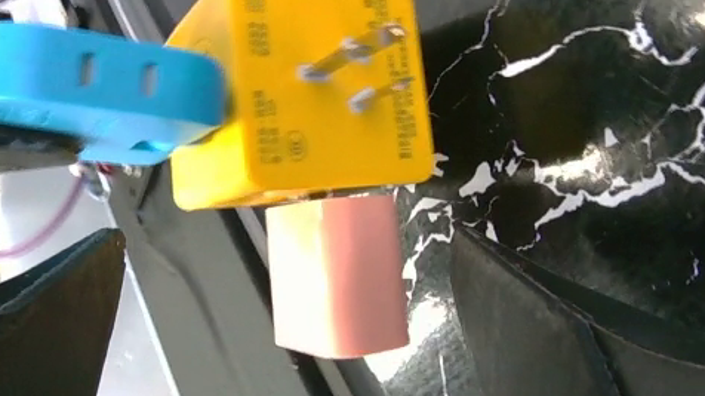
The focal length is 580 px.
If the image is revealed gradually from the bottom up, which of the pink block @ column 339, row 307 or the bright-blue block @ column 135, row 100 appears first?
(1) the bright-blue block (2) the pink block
2
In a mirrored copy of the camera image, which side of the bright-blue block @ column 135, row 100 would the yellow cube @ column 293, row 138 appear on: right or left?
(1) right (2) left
2
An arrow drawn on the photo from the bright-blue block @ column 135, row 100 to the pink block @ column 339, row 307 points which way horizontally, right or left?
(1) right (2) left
1
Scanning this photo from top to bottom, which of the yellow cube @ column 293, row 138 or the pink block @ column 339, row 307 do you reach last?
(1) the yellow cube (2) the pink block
2
